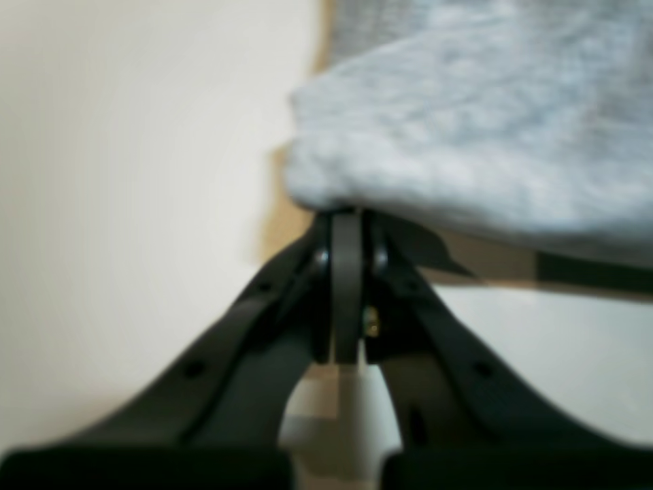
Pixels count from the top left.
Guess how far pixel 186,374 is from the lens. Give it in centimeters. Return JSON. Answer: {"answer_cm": 6.4}
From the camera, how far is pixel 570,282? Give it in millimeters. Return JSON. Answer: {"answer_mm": 124}
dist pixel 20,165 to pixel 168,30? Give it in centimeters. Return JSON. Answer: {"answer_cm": 8.5}
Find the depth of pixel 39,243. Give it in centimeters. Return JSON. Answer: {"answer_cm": 15.6}
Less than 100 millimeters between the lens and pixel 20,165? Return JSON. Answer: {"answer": false}
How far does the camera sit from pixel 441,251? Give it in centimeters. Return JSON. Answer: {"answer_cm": 13.4}
